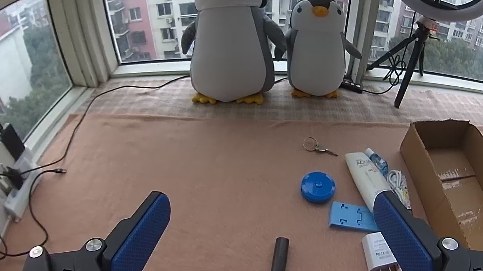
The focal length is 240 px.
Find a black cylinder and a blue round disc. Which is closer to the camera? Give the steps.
Black cylinder: at (280, 255), depth: about 24.7 cm
Blue round disc: at (317, 184), depth: about 32.7 cm
Depths: 24.7 < 32.7
Answer: black cylinder
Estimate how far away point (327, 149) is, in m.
0.40
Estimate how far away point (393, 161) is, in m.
0.37
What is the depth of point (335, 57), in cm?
45.6
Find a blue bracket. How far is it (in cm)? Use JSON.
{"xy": [343, 216], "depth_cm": 29.3}
